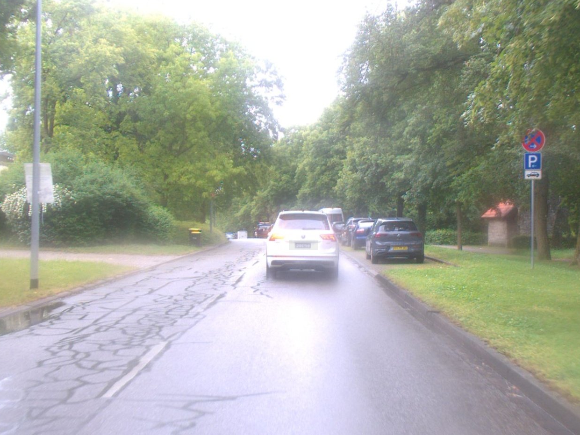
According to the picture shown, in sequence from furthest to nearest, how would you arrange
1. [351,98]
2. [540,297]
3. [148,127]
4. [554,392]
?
[148,127], [351,98], [540,297], [554,392]

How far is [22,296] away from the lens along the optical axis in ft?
49.2

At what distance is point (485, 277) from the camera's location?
17.2 meters

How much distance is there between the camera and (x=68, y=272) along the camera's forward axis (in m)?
20.4

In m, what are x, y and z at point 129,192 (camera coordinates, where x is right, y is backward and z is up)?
(-7.65, -36.16, 1.12)

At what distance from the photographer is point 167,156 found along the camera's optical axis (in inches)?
1928

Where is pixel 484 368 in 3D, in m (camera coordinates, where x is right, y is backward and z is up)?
(1.99, -7.67, -1.47)

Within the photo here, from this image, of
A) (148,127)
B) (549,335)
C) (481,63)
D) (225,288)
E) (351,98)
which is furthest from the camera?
(148,127)

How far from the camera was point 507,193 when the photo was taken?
4000 cm

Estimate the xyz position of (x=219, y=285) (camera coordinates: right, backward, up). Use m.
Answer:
(-1.58, -17.12, -1.46)

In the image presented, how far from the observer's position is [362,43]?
2481cm

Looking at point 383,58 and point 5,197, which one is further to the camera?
point 5,197

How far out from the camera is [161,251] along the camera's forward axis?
32.8 meters

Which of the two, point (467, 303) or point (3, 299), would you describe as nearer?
point (467, 303)

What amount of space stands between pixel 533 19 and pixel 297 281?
10696 mm

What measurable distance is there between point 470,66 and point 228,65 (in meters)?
23.9

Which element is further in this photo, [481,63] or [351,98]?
[351,98]

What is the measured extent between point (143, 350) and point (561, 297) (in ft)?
26.9

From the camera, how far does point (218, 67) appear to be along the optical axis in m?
45.1

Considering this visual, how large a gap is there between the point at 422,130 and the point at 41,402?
1426 inches

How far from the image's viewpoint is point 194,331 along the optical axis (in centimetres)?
1015

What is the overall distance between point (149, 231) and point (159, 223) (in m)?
0.60

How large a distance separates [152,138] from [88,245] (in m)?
17.1
